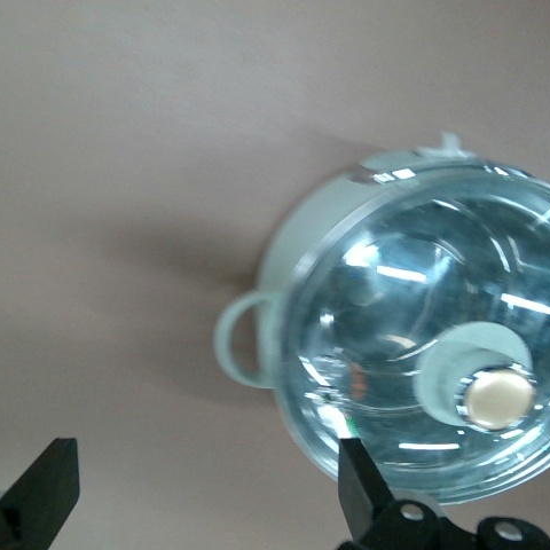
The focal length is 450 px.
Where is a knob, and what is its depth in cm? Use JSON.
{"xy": [497, 398], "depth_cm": 23.1}
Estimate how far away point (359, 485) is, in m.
0.121
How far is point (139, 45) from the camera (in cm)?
35.7
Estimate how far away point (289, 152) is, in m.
0.383
